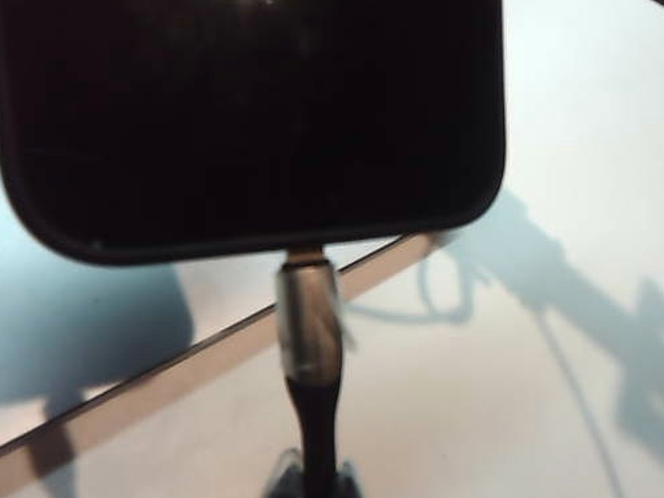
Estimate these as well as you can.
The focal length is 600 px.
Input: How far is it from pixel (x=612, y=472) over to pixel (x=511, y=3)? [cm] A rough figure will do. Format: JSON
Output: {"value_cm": 32}
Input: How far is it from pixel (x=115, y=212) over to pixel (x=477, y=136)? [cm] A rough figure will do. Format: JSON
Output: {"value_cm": 6}
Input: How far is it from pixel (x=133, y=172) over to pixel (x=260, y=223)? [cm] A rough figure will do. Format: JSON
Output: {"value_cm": 2}
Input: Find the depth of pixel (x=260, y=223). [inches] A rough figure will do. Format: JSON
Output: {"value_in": 3}
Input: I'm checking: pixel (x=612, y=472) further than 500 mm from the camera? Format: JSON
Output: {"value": false}
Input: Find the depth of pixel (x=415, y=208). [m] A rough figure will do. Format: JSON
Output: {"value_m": 0.10}
